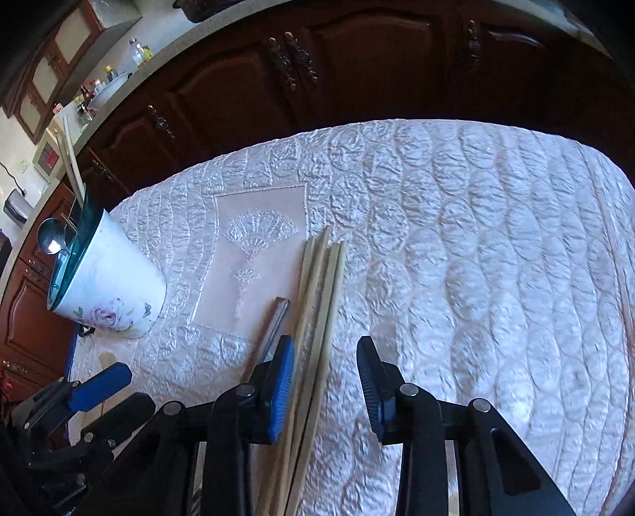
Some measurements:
<question>How far does the camera sit from the quilted white cloth at column 476, row 258?
1: 14.6 cm
2: 25.7 cm
3: 45.1 cm</question>
<answer>1: 14.6 cm</answer>
<question>What depth would a depth sensor at the camera report for the spot at pixel column 166, row 430?
1: 24.4 cm
2: 11.8 cm
3: 5.7 cm
4: 2.7 cm</question>
<answer>3: 5.7 cm</answer>
<question>Depth of the spot at pixel column 250, row 114 from the viewer?
1: 50.8 cm
2: 23.2 cm</question>
<answer>1: 50.8 cm</answer>
<question>Depth of the spot at pixel column 117, row 226 from the viewer?
1: 24.5 cm
2: 50.0 cm
3: 17.2 cm
4: 35.0 cm</question>
<answer>3: 17.2 cm</answer>
<question>how much further back is the spot at pixel column 235, row 114 compared to the spot at pixel column 225, row 381
1: 79.4 cm
2: 52.1 cm
3: 34.1 cm
4: 22.4 cm</question>
<answer>3: 34.1 cm</answer>
<question>Is the spot at pixel column 145, row 353 less than 30 cm away from where the picture was taken?
1: Yes
2: No</question>
<answer>1: Yes</answer>
<question>How far does the spot at pixel column 389, row 80 lie from the point of view of this shot?
1: 39.9 cm
2: 21.0 cm</question>
<answer>1: 39.9 cm</answer>
